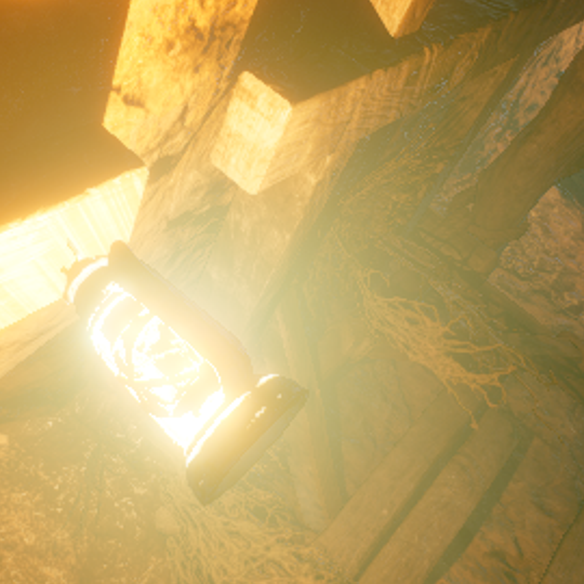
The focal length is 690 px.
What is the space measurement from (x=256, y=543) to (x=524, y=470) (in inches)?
98.6

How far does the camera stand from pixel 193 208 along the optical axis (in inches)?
110

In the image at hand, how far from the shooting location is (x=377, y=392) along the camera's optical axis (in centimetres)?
497

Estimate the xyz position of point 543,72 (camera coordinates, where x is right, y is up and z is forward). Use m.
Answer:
(2.20, 2.01, 6.48)

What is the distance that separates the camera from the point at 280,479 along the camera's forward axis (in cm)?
418

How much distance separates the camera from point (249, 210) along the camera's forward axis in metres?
2.53

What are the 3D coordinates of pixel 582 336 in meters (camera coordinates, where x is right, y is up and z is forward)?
(2.29, -0.32, 6.05)

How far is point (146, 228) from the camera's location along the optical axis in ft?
8.01

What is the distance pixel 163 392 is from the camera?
3.95 feet

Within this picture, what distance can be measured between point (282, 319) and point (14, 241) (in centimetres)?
238

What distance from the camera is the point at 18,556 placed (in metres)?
2.94

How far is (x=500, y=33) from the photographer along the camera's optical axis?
2.54 metres

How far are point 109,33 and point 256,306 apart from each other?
147 cm

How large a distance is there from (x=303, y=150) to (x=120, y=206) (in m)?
0.68

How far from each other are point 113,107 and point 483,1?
150 centimetres

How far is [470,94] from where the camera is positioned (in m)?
3.85

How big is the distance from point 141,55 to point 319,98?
1.44ft

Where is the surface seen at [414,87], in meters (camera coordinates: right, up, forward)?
(0.36, 0.64, 2.17)
